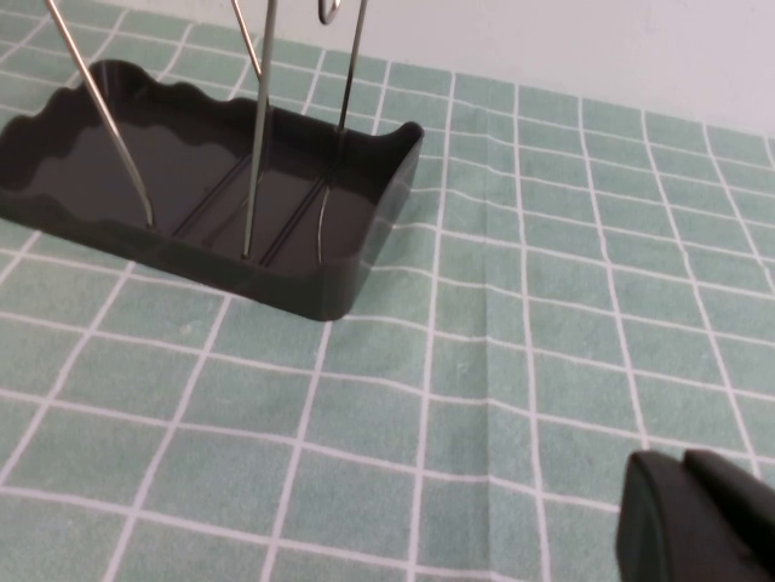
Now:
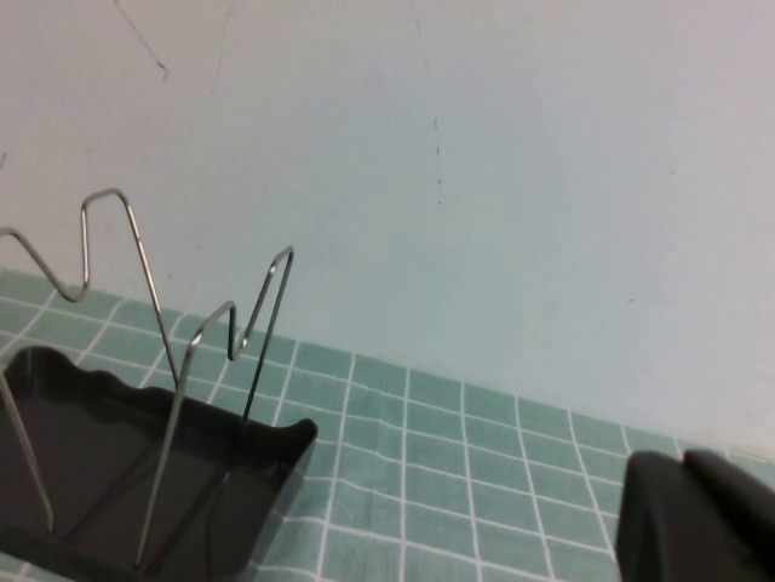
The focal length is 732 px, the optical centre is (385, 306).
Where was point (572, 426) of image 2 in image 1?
[707, 139]
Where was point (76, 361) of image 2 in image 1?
[156, 79]
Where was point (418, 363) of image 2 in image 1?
[527, 78]
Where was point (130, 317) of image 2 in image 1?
[204, 38]
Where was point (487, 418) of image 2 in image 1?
[609, 133]
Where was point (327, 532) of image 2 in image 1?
[440, 237]
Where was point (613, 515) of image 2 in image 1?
[759, 224]
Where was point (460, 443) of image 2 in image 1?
[581, 157]
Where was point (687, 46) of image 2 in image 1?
out of view
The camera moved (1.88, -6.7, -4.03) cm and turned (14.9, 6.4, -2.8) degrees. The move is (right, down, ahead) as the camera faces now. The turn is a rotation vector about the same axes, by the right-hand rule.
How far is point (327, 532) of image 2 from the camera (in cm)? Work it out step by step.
In image 1: (440, 237)
Lens distortion: small
Without the rotation = (440, 237) rotated by (-14.9, -6.4, 2.8) degrees = (356, 430)
Parallax in y = 430 - 532 = -102 px
Pixels from centre = 430 - 306 = 124 px
Depth = (focal length * move down - pixels from centre * move ahead) / parallax = (732 * (-6.7) - 124 * (-4.03)) / (-102) = (-4904.4 - (-499.72)) / (-102) = -4404.68 / (-102) = 43.2 cm
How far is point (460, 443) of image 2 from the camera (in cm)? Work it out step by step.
In image 1: (581, 157)
Lens distortion: small
Without the rotation = (581, 157) rotated by (-14.9, -6.4, 2.8) degrees = (495, 358)
Parallax in y = 358 - 443 = -85 px
Pixels from centre = 358 - 306 = 52 px
Depth = (focal length * move down - pixels from centre * move ahead) / parallax = (732 * (-6.7) - 52 * (-4.03)) / (-85) = (-4904.4 - (-209.56)) / (-85) = -4694.84 / (-85) = 55.2 cm
